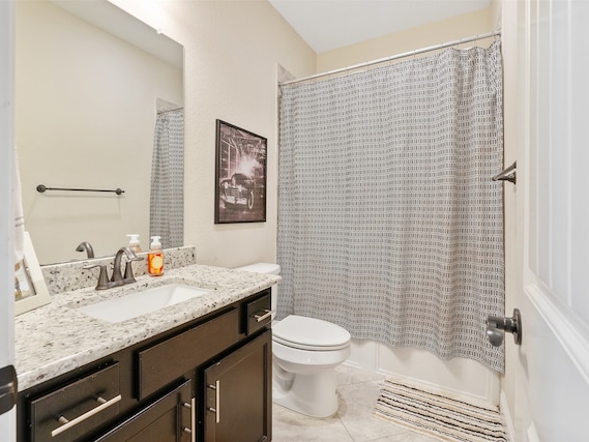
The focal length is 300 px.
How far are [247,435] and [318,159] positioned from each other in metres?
1.80

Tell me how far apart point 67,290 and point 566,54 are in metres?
1.44

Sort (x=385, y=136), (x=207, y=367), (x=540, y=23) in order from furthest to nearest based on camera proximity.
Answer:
(x=385, y=136), (x=207, y=367), (x=540, y=23)

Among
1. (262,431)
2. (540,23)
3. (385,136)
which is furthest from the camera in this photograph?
(385,136)

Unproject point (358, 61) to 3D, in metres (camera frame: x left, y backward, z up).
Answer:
(-0.60, -2.78, 1.49)

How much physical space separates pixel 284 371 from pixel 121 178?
4.87 feet

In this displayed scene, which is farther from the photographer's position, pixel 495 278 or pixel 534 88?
pixel 495 278

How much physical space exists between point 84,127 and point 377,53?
8.19 feet

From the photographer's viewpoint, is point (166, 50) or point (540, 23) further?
point (166, 50)

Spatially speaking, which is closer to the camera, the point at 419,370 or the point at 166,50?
the point at 166,50

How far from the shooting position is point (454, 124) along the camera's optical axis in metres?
1.87

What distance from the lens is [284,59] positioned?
2434 mm

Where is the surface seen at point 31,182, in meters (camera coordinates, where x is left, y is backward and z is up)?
(0.92, -0.99, 0.13)

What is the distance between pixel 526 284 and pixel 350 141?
178cm

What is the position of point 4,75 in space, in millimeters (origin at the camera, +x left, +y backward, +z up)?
(345, -339, 173)

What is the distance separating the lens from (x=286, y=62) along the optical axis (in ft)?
8.08

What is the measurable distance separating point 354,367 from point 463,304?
91 centimetres

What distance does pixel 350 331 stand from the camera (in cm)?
221

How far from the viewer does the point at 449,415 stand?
1.73 m

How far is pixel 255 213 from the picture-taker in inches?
84.3

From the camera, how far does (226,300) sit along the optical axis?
1.03 m

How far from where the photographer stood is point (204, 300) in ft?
3.27

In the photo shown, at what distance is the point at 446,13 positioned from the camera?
7.78 ft
